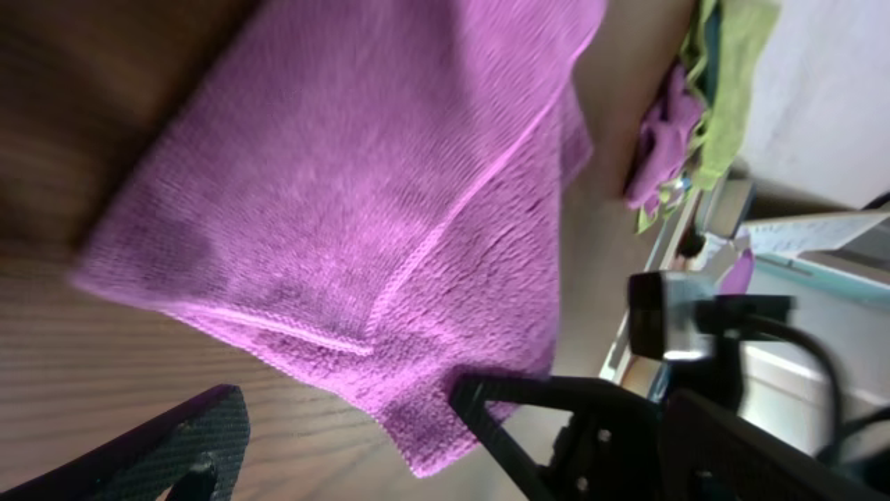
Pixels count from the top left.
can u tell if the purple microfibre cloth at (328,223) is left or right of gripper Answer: Left.
